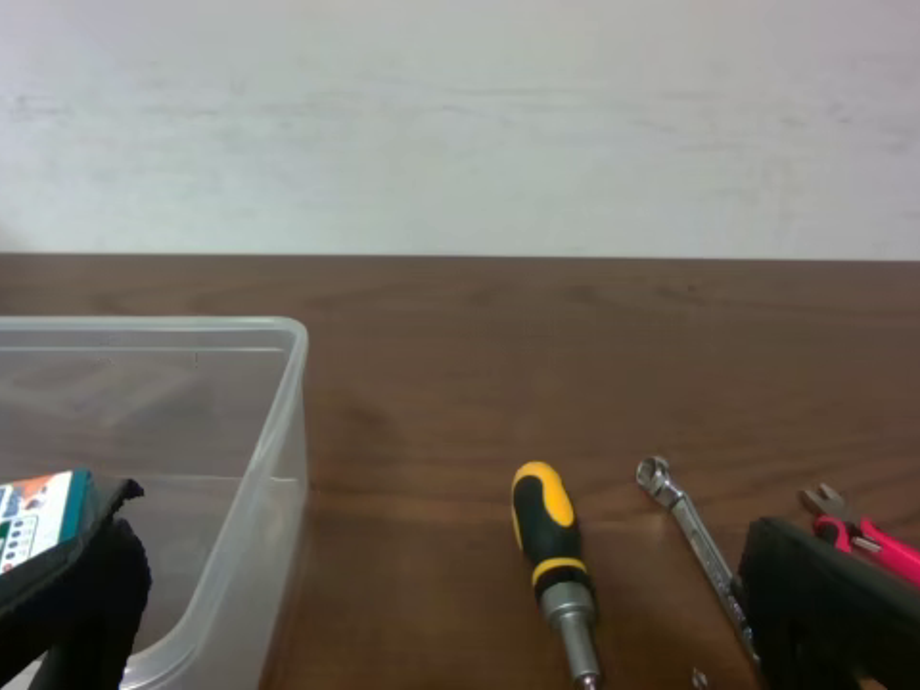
* **the metal wrench lateral offset from the fingertips (millimeters; count right as positive):** 117
* **the screwdriver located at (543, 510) left-right relation to gripper:** right
